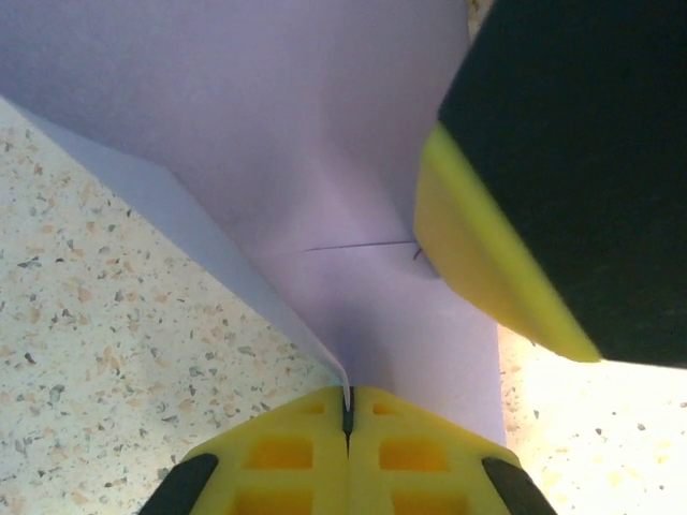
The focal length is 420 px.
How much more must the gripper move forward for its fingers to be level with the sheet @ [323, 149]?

Approx. 31 millimeters.

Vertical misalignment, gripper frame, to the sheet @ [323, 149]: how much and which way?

Up by 51 millimeters.

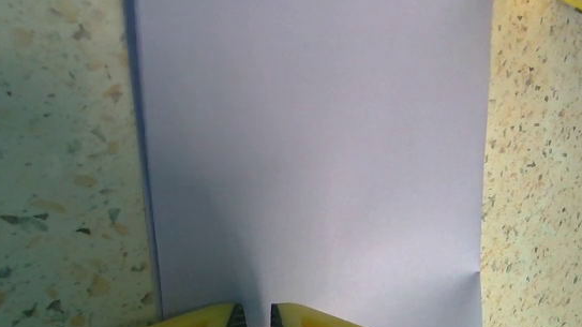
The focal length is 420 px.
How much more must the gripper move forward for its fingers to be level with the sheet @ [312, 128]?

Approx. 18 millimeters.

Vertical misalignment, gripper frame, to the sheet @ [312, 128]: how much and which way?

Up by 39 millimeters.

